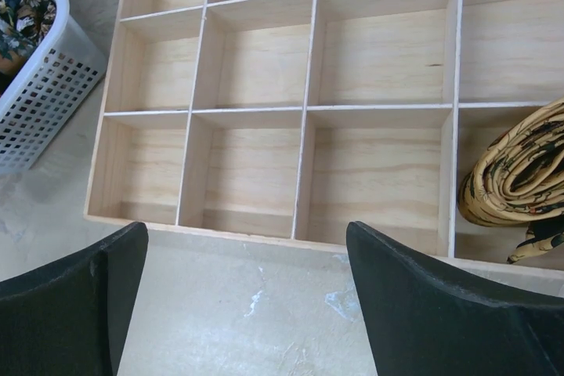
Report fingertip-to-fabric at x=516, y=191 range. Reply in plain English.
Close to 195mm.
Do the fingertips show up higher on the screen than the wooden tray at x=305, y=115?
Nope.
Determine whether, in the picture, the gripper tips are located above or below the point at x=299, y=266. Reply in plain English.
The gripper tips appear above the point at x=299, y=266 in the picture.
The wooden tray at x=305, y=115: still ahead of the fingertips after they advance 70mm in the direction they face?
Yep
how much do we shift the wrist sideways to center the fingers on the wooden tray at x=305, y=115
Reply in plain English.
46mm to the right, more or less.
